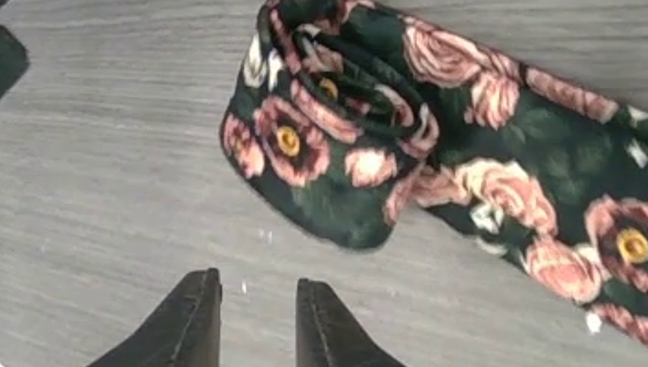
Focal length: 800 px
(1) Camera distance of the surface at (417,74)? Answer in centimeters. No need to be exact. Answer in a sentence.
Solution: The camera is 21 centimetres from the surface at (417,74).
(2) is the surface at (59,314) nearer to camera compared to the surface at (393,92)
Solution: no
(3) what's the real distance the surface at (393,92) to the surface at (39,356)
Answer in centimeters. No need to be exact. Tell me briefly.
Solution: Around 22 centimetres.
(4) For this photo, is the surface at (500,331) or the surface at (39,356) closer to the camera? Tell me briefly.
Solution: the surface at (500,331)
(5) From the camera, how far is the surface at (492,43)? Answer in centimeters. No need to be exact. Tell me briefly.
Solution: About 21 centimetres from the camera.
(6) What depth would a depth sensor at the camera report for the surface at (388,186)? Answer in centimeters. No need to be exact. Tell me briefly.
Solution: Somewhere near 20 centimetres.
